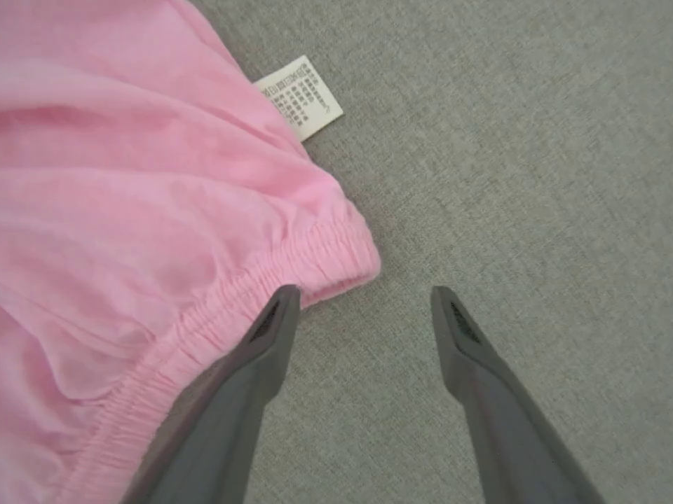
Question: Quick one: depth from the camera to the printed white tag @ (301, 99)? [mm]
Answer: 134 mm

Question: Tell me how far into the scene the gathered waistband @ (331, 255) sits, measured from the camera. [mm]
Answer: 117 mm

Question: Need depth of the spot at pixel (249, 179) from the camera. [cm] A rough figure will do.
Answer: 12 cm

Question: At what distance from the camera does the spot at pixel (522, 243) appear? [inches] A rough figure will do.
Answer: 6 in

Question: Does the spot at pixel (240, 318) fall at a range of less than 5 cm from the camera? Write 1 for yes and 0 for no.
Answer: 0

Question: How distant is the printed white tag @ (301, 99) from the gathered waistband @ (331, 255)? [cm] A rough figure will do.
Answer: 6 cm

